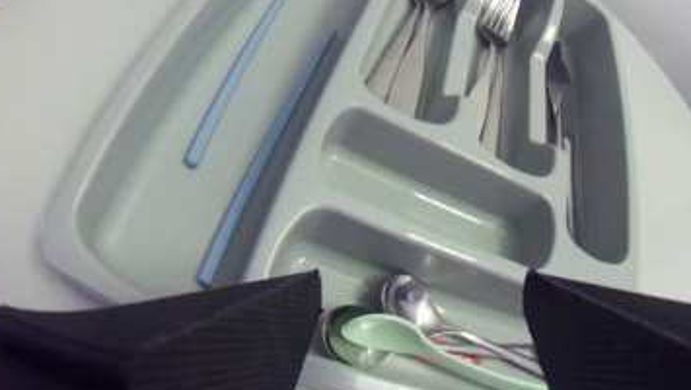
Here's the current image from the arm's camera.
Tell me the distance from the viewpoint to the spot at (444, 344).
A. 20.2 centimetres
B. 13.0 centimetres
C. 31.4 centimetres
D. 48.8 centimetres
A. 20.2 centimetres
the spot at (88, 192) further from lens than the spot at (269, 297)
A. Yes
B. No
A. Yes
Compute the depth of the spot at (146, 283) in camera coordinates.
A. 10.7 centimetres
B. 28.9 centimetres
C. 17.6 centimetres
C. 17.6 centimetres
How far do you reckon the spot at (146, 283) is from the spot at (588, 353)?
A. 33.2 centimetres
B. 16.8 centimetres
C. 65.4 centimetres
B. 16.8 centimetres
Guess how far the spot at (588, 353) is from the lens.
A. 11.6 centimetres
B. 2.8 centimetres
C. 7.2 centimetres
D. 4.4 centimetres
C. 7.2 centimetres
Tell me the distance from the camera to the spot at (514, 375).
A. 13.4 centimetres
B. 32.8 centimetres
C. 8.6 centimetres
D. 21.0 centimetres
D. 21.0 centimetres
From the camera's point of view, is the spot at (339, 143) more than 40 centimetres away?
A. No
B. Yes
A. No
